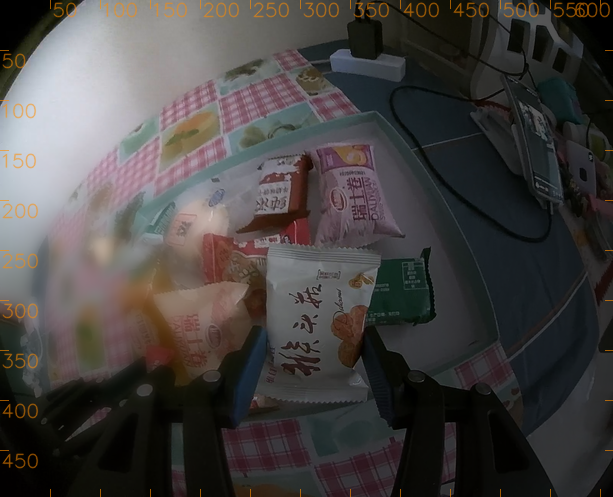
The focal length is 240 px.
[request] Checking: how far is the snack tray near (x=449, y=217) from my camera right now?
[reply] 157 mm
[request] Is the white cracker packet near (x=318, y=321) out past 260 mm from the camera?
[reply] no
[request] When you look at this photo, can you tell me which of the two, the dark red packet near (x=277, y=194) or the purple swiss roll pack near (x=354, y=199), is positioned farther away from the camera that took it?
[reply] the dark red packet
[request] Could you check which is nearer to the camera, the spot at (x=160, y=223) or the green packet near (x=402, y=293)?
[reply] the green packet near (x=402, y=293)
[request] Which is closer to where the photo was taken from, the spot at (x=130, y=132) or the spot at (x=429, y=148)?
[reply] the spot at (x=429, y=148)
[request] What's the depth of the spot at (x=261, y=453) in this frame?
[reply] 143 mm
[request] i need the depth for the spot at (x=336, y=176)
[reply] 164 mm
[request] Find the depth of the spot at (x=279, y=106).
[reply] 263 mm
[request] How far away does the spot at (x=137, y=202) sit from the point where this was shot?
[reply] 271 mm
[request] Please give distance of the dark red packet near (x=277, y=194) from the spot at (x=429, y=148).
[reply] 168 mm
